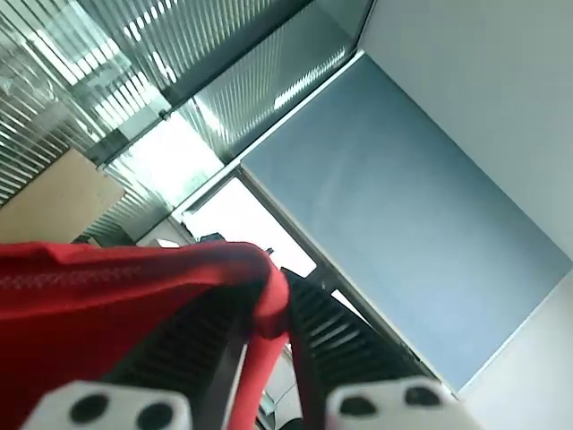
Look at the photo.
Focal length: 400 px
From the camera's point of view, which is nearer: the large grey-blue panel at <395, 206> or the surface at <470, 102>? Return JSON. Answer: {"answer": "surface at <470, 102>"}
